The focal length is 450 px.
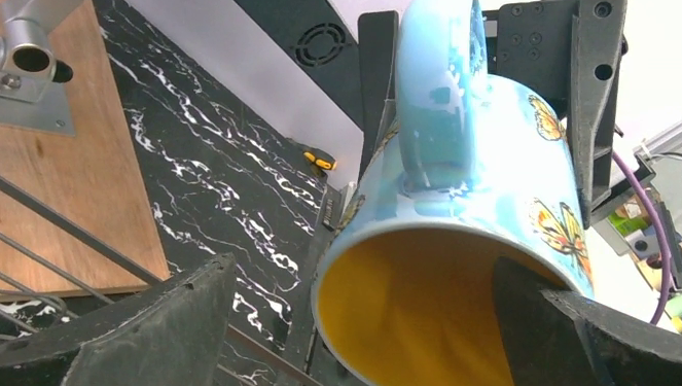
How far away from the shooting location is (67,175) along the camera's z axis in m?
0.440

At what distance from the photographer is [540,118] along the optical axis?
0.150m

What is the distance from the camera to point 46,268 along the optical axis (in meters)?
0.374

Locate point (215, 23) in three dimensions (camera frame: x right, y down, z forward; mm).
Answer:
(-201, -273, 739)

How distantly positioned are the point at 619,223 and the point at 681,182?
298.5 cm

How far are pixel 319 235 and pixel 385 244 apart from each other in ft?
1.844

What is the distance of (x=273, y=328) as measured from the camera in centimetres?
52.3

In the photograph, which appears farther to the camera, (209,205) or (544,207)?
(209,205)

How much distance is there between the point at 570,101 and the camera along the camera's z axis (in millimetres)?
201

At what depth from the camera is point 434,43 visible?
0.353 feet

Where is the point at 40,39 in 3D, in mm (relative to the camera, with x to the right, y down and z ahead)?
(-270, -138, 420)

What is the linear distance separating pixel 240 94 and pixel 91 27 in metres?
0.245

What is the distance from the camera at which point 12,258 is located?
36.1 centimetres

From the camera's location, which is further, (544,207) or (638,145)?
(638,145)

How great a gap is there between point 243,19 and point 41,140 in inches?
15.34

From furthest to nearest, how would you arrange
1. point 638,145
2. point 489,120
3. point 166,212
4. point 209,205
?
1. point 638,145
2. point 209,205
3. point 166,212
4. point 489,120

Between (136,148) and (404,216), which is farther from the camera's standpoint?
(136,148)

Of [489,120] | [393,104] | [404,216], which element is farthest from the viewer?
[393,104]

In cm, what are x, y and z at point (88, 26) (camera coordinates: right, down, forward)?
(-32.2, -21.4, 59.5)

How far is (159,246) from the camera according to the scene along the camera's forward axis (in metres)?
0.465

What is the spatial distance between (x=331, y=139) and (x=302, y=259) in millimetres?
276

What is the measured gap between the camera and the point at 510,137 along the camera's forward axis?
0.436 feet
